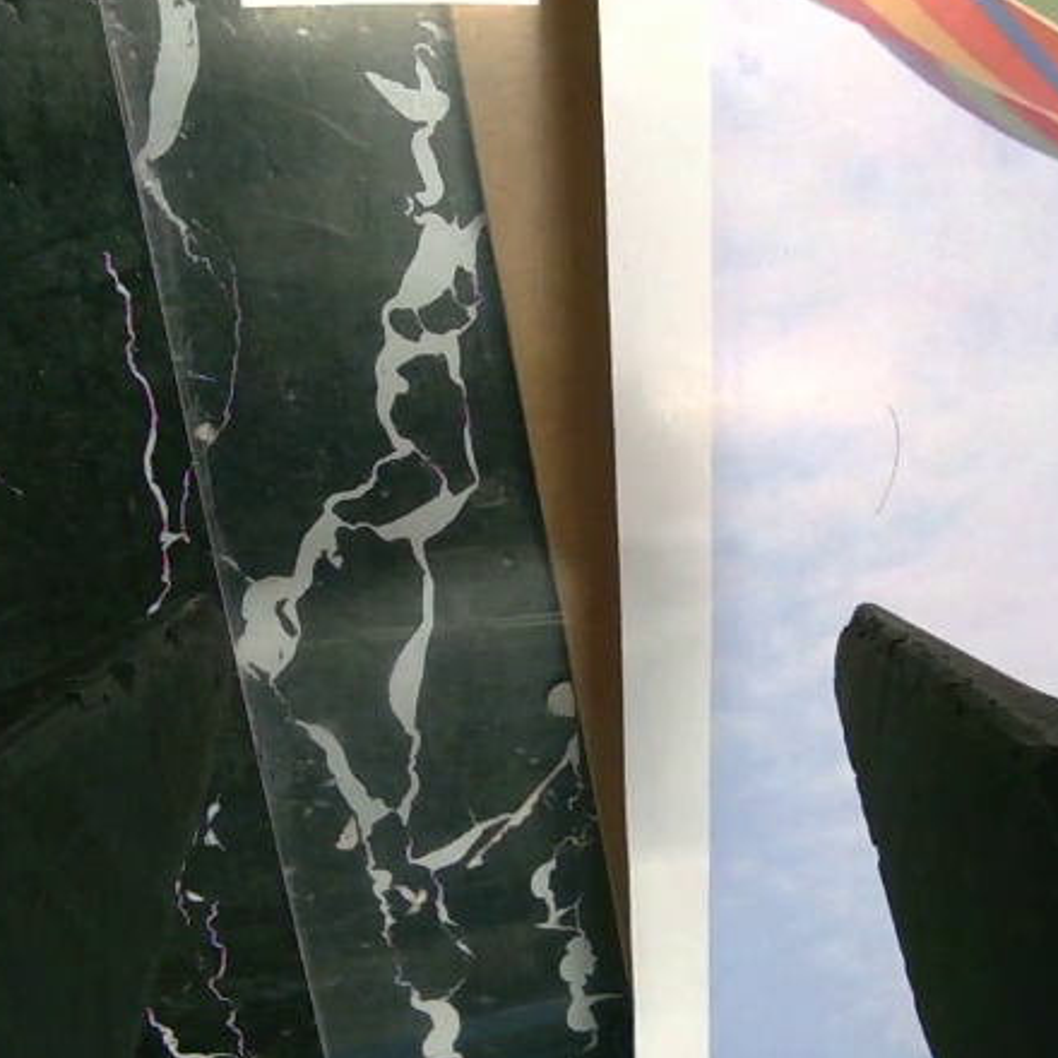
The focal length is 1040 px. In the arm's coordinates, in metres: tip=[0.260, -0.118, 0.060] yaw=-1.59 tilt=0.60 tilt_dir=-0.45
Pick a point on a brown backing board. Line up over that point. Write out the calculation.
Brown backing board: at (556, 390)
Spot straight below the gripper: (464, 511)
Error right in the picture ≈ 0.018 m
Error up in the picture ≈ 0.022 m
Picture right, in the arm's axes = (cos(yaw), sin(yaw)) = (cos(-1.59), sin(-1.59)) = (-0.019, -1.000)
Picture up, in the arm's axes = (-sin(yaw), cos(yaw)) = (1.000, -0.019)
Move = error right × picture right + error up × picture up = 0.018 × (-0.019, -1.000) + 0.022 × (1.000, -0.019) = (0.022, -0.018) m
New position = tip + move = (0.260, -0.118) + (0.022, -0.018) = (0.282, -0.136) m
Length of the move = √(0.022² + (-0.018)²) = 0.028 m
Lined up to begin with (within 0.02 m)? 0.028 ≥ 0.02, so no
